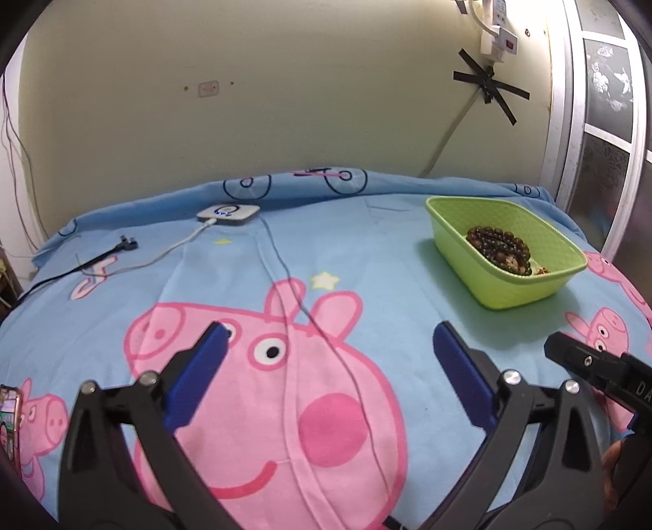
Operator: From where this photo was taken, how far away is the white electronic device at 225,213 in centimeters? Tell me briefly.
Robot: Its depth is about 35.1 centimeters.
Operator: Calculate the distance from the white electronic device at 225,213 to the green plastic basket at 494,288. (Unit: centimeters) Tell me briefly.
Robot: It's about 35.3 centimeters.
